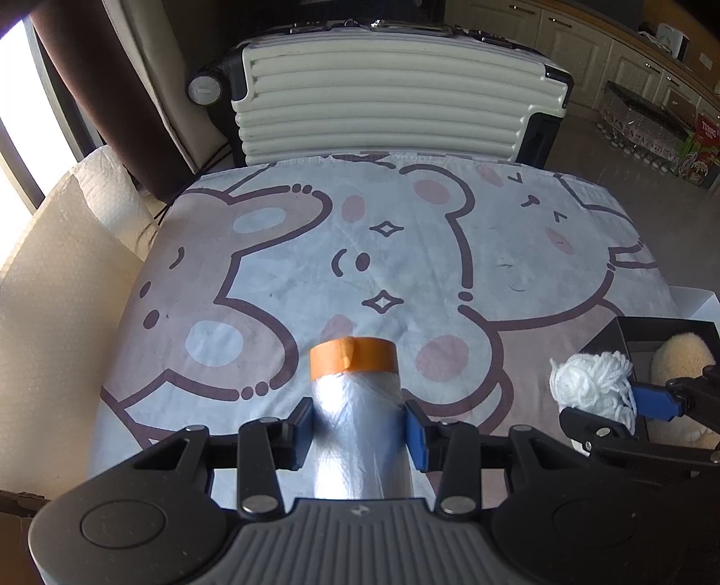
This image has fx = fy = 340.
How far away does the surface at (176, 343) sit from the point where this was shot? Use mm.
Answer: 303
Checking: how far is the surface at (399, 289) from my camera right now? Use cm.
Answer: 32.1
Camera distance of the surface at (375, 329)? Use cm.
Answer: 30.0
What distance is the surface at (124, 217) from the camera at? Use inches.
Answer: 14.3
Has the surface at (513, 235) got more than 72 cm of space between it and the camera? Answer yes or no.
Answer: no
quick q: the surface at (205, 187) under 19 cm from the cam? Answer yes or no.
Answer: no
